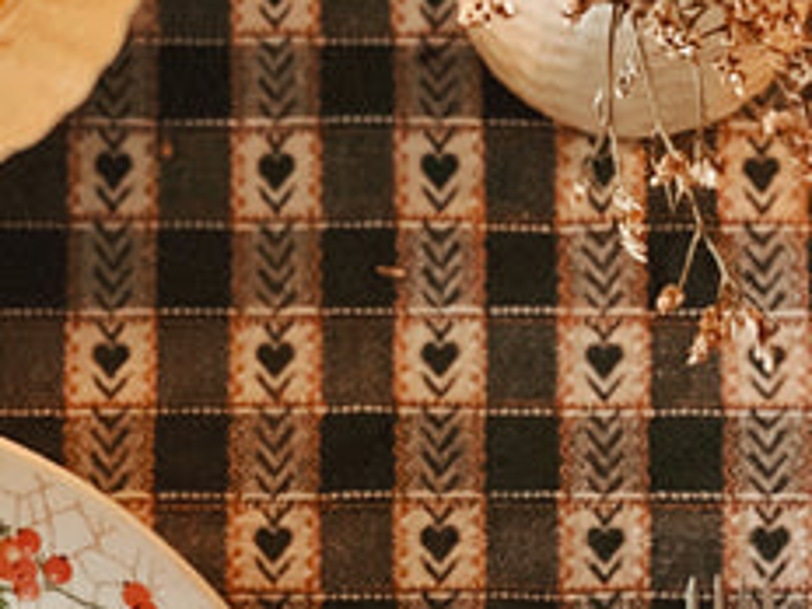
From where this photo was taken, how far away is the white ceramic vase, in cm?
76.4cm

